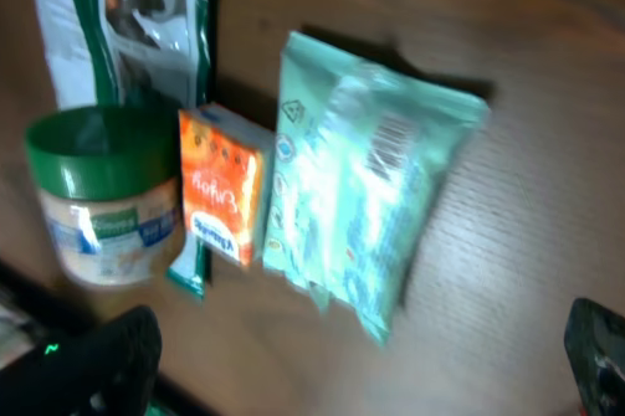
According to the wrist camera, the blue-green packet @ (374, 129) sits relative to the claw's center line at 2.8 centimetres up.
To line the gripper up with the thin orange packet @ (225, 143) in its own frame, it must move 1.3 centimetres up.
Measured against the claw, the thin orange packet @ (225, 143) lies left.
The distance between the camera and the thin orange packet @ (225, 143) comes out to 18.7 centimetres.
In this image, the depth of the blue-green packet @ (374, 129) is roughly 15.5 centimetres.
